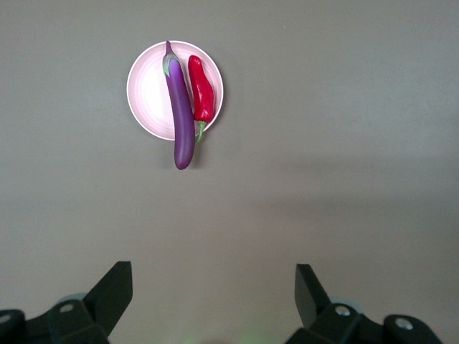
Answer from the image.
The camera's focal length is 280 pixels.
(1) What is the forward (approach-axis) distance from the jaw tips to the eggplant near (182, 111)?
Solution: 391 mm
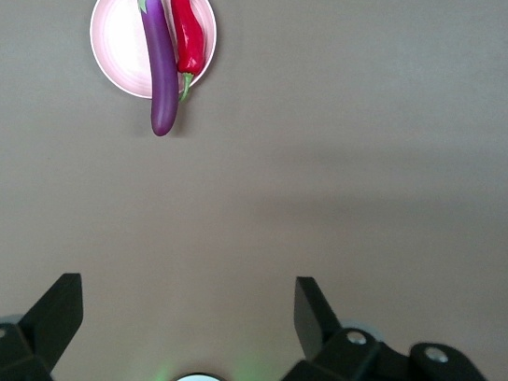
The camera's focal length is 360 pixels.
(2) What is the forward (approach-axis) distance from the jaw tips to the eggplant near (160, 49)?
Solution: 389 mm
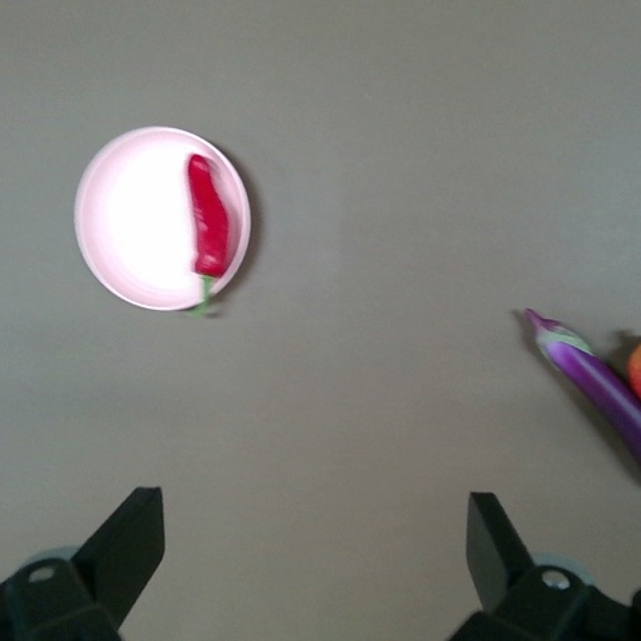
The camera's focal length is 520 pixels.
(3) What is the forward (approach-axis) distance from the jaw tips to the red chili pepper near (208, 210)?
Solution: 394 mm
